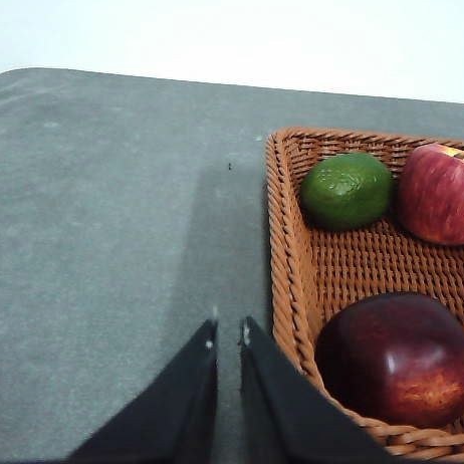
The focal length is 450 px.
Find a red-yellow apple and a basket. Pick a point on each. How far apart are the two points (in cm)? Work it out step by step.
Red-yellow apple: pixel (449, 190), depth ~ 31.8 cm
Basket: pixel (324, 270), depth ~ 32.0 cm
Gap across the image ~ 10.2 cm
Depth gap = 32.0 - 31.8 = 0.2 cm
Distance = sqrt(gap across the image**2 + depth gap**2) = sqrt(10.2**2 + 0.2**2) = 10.2 cm
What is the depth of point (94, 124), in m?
0.547
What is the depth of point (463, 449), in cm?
16.1
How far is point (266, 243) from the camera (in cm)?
36.2
